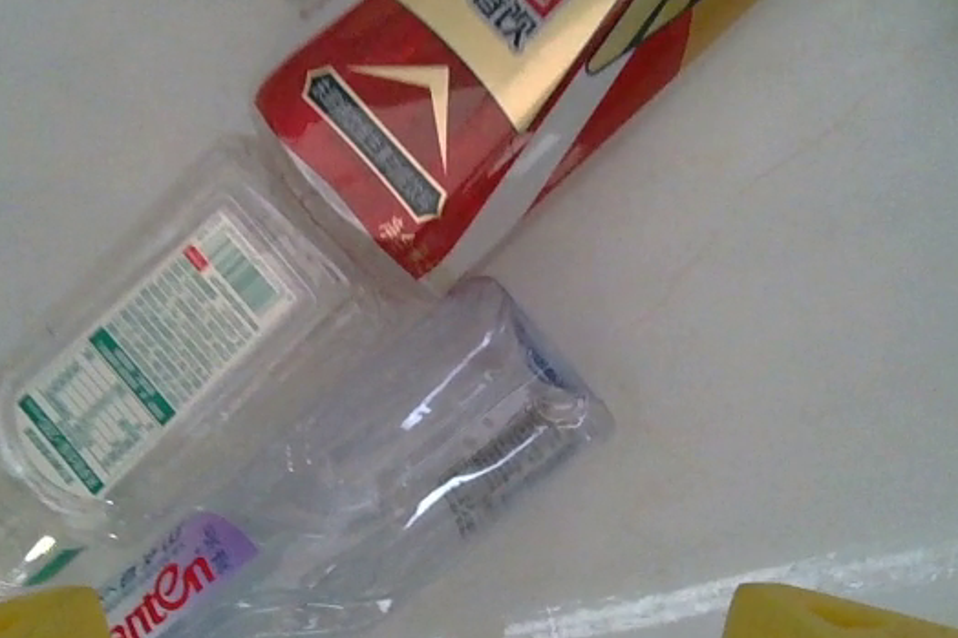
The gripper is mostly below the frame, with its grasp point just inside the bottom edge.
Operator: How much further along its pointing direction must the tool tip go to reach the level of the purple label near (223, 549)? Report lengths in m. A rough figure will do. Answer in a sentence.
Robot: The along-axis distance from the fingertips to the purple label near (223, 549) works out to 0.07 m.
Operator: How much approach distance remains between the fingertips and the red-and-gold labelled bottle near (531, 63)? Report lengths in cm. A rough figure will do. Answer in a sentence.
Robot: In the gripper's forward direction, the gap from the tips to the red-and-gold labelled bottle near (531, 63) measures 8 cm.
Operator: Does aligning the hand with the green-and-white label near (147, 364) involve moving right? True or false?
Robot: false
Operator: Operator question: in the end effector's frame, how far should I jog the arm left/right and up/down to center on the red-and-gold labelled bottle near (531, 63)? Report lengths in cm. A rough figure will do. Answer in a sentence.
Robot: Aligning the claw with the red-and-gold labelled bottle near (531, 63) in gripper coordinates takes 2 cm to the right and 6 cm up.
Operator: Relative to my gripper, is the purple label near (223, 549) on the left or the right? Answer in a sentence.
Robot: Aligning the TCP with the purple label near (223, 549) requires a shift to the left.
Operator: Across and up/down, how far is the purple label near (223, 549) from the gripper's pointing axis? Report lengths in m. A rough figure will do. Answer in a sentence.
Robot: In the tool frame, pointing the fingers straight at the purple label near (223, 549) calls for a shift of 0.05 m to the left and 0.05 m down.
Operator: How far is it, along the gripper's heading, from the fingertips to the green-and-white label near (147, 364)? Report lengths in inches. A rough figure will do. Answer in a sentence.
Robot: The gripper's remaining advance to be level with the green-and-white label near (147, 364) is 3 in.
